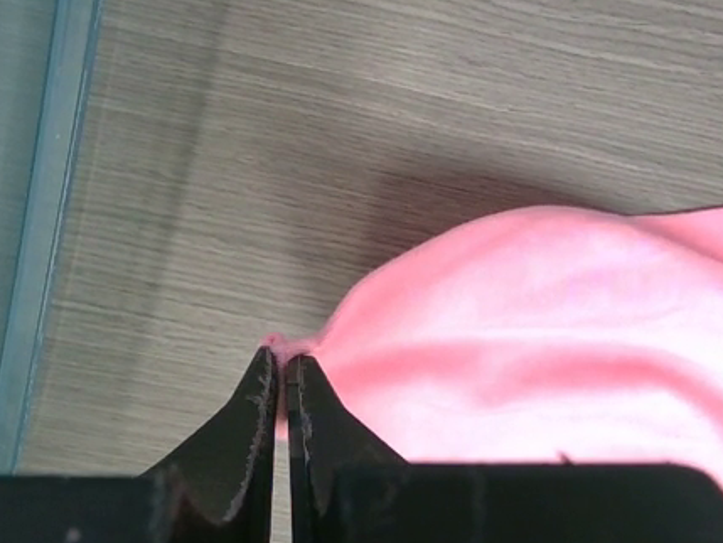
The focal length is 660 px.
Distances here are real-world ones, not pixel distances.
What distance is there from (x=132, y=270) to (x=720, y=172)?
0.24 m

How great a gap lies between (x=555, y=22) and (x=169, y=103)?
14.5cm

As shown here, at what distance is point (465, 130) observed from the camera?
25.7 centimetres

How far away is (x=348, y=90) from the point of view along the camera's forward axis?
24.8cm

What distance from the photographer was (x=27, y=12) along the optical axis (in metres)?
0.23

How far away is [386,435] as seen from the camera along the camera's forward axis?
283mm

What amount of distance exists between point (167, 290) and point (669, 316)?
0.661 feet

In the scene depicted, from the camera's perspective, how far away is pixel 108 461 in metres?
0.29

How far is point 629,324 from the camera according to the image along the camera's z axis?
0.889 feet

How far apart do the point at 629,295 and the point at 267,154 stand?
5.94 inches

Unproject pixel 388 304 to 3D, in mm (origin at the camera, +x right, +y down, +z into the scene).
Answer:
(10, 13, 263)

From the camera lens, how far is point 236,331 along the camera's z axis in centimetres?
27.6

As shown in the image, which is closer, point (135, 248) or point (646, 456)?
point (135, 248)

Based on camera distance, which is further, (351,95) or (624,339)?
(624,339)

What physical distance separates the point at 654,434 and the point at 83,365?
0.25 meters

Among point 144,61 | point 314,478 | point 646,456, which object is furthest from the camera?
point 646,456

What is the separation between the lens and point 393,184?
0.26 m

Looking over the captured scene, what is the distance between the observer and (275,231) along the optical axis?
26.3 centimetres

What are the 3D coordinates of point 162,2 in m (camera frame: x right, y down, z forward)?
(-0.071, -0.097, 0.233)

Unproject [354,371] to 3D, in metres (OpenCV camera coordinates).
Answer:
(-0.003, 0.041, 0.271)

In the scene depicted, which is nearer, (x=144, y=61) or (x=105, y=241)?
(x=144, y=61)

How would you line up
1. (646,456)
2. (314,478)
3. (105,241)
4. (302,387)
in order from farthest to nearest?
(646,456), (105,241), (302,387), (314,478)

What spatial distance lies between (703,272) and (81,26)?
25.3cm
